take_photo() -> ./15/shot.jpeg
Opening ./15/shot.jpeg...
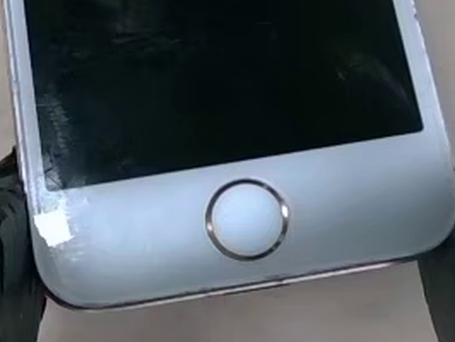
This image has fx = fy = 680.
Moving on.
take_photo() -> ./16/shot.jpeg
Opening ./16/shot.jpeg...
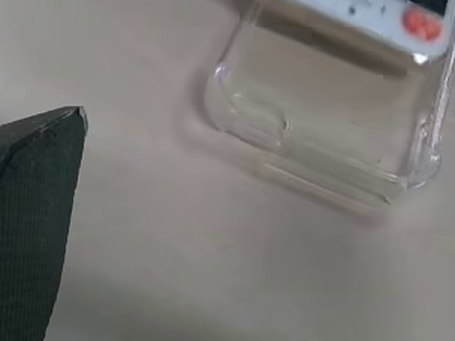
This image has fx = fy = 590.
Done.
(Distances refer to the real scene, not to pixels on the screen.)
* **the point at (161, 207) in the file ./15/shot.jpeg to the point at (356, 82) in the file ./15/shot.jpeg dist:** 3 centimeters
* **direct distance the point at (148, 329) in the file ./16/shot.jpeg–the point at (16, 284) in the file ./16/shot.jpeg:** 5 centimeters
